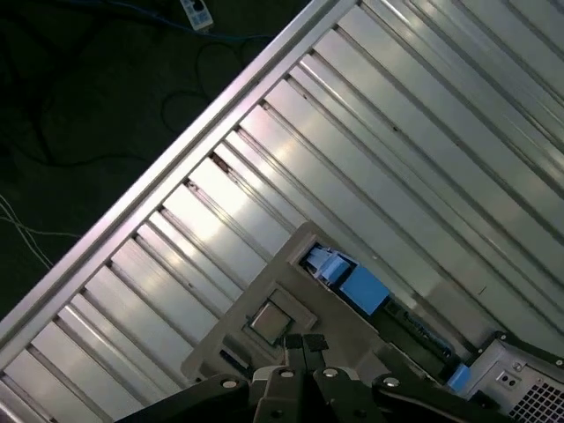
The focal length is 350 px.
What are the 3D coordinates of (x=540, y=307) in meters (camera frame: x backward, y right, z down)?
(-0.386, 0.291, 0.103)

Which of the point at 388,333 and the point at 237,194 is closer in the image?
the point at 388,333

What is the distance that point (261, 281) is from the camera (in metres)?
0.368

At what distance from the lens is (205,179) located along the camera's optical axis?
0.379 m

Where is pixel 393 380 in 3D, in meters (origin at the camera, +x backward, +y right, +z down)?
(-0.109, 0.036, 0.052)

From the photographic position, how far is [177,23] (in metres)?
1.221

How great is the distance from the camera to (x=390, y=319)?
22.4cm

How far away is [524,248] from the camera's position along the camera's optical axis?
15.36 inches

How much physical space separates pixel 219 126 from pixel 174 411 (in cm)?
32.6

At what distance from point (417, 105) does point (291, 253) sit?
0.720 feet

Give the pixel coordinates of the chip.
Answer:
(269, 322)

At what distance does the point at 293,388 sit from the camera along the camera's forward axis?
4.18 inches

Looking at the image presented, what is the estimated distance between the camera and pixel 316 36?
388mm

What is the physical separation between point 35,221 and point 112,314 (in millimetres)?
1043

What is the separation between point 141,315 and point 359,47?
0.381 meters

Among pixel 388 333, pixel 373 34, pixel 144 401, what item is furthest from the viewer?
pixel 373 34

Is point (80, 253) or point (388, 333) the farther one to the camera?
point (80, 253)

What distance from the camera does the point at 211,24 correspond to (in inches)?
48.44
